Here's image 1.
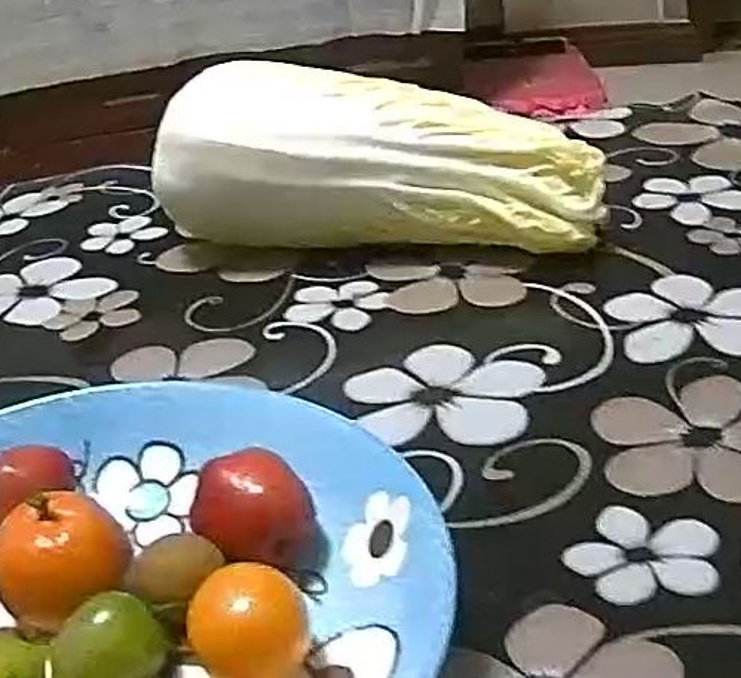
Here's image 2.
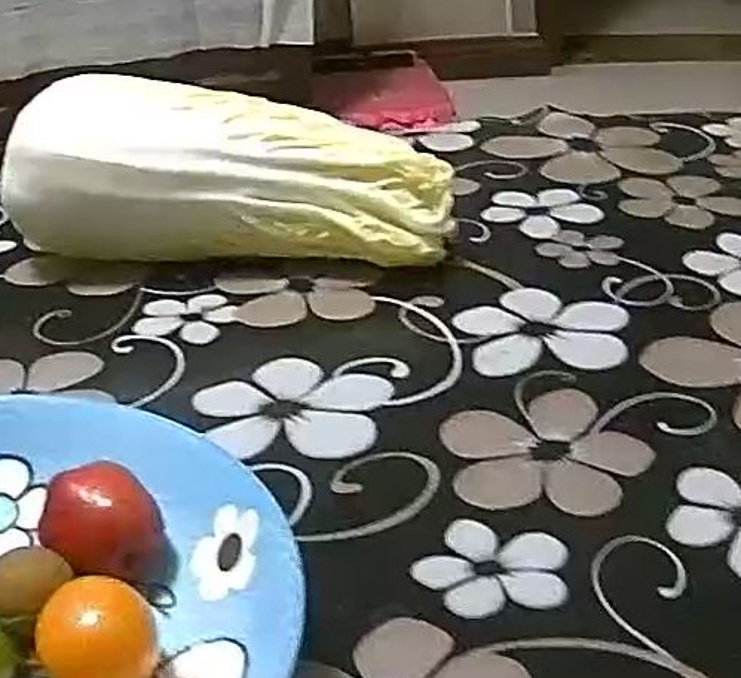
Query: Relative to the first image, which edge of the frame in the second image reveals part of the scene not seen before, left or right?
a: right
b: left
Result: a
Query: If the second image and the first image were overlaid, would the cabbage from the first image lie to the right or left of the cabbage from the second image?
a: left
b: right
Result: b
